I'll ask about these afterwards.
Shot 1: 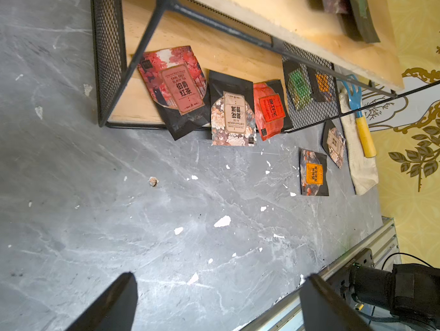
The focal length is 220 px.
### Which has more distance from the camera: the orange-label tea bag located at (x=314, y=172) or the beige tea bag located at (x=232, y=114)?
Looking at the beige tea bag located at (x=232, y=114) and the orange-label tea bag located at (x=314, y=172), the one further back is the orange-label tea bag.

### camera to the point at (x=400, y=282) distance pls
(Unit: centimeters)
Relative to the camera, the point at (x=400, y=282) sits at a depth of 35.9 cm.

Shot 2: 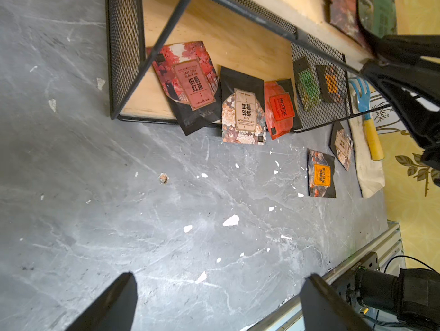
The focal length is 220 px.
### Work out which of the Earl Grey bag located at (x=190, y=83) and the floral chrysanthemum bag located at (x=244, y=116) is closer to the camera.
When the Earl Grey bag located at (x=190, y=83) and the floral chrysanthemum bag located at (x=244, y=116) are compared by distance to the camera, the closer is the Earl Grey bag.

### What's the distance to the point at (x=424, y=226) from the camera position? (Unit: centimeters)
The depth of the point at (x=424, y=226) is 61.0 cm.

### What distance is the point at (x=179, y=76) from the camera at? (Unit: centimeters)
The camera sees the point at (x=179, y=76) at a depth of 23.1 cm.

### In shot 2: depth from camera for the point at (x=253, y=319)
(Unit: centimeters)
The point at (x=253, y=319) has a depth from the camera of 28.1 cm.

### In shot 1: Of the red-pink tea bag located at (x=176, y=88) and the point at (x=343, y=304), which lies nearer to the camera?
The nearer to the camera, of the red-pink tea bag located at (x=176, y=88) and the point at (x=343, y=304), is the point at (x=343, y=304).

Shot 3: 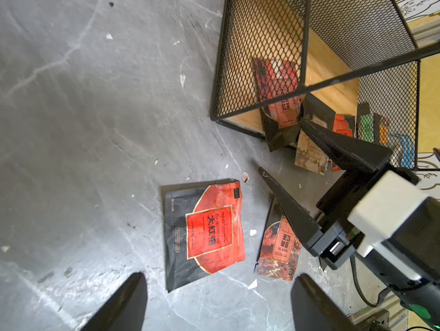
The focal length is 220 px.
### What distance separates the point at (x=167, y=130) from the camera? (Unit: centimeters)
Judging by eye, the point at (x=167, y=130) is 17.8 cm from the camera.

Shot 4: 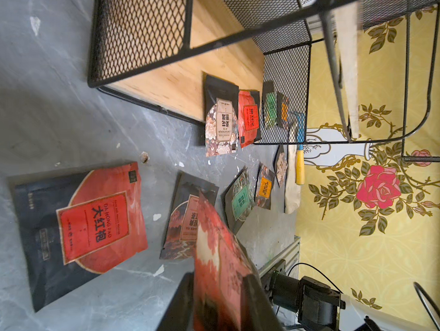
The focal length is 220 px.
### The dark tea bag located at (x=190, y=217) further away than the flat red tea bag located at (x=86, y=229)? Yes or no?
Yes

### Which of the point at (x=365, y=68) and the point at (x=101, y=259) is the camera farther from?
Comparing how far the point at (x=365, y=68) and the point at (x=101, y=259) are from the camera, the farther is the point at (x=365, y=68).

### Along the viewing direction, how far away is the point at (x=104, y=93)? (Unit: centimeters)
From the viewpoint of this photo, the point at (x=104, y=93) is 16.4 cm away.

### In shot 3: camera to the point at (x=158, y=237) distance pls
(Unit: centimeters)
Measured from the camera, the point at (x=158, y=237) is 17.4 cm away.

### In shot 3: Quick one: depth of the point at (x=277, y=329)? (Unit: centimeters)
The range from the camera to the point at (x=277, y=329) is 27.0 cm.

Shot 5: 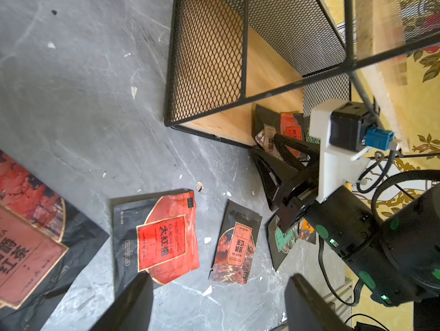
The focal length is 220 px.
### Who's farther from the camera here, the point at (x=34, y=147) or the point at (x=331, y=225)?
Given the point at (x=34, y=147) and the point at (x=331, y=225), the farther one from the lens is the point at (x=331, y=225).

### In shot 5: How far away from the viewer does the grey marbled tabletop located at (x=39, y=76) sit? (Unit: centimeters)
Seen from the camera, the grey marbled tabletop located at (x=39, y=76) lies at a depth of 13.9 cm.

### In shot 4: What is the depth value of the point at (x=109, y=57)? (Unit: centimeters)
The point at (x=109, y=57) appears at a camera distance of 14.4 cm.

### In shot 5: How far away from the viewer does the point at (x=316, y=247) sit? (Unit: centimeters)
The depth of the point at (x=316, y=247) is 49.3 cm.

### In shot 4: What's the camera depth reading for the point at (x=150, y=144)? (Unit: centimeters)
Judging by eye, the point at (x=150, y=144) is 20.7 cm from the camera.

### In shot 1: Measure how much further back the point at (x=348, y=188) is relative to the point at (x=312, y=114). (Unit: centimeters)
Compared with the point at (x=312, y=114), the point at (x=348, y=188) is farther from the lens by 7.0 cm.

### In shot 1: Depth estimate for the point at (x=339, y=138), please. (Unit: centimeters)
The estimated depth of the point at (x=339, y=138) from the camera is 50.4 cm.

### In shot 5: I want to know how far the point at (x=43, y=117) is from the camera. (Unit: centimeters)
In camera coordinates, the point at (x=43, y=117) has a depth of 14.0 cm.

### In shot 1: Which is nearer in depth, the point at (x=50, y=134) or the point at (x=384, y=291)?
Depth-wise, of the point at (x=50, y=134) and the point at (x=384, y=291), the nearer is the point at (x=50, y=134).

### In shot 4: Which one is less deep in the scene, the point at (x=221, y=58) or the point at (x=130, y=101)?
The point at (x=221, y=58) and the point at (x=130, y=101) differ in depth, and the closer of them is the point at (x=130, y=101).

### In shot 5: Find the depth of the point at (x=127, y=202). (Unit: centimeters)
The point at (x=127, y=202) lies at roughly 18.2 cm from the camera.

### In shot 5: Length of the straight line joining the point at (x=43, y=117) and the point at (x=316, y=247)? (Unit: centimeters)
The point at (x=316, y=247) lies at a distance from the point at (x=43, y=117) of about 52.8 cm.

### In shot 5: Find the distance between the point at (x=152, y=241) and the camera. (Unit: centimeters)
The point at (x=152, y=241) has a depth from the camera of 19.6 cm.

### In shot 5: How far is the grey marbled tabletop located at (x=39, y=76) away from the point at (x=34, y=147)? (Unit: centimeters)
Measured in 3D, the distance from the grey marbled tabletop located at (x=39, y=76) to the point at (x=34, y=147) is 4.5 cm.

